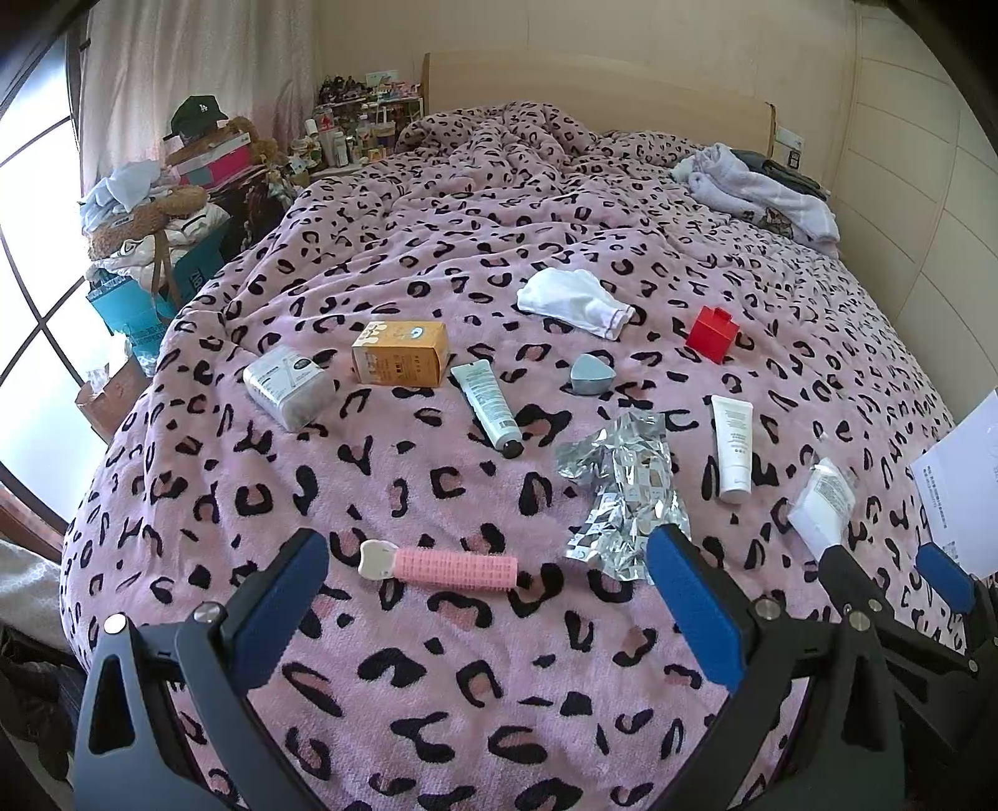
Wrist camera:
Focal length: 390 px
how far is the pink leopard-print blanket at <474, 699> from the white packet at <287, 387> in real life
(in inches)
roughly 11.3 inches
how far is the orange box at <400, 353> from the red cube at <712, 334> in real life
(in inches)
roughly 12.9 inches
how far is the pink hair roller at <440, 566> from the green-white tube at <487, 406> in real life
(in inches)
roughly 5.6 inches
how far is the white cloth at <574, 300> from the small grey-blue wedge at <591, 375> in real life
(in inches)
roughly 3.8 inches
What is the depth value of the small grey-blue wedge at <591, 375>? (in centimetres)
Roughly 34.4 centimetres.
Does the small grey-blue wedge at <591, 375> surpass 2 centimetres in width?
Yes.
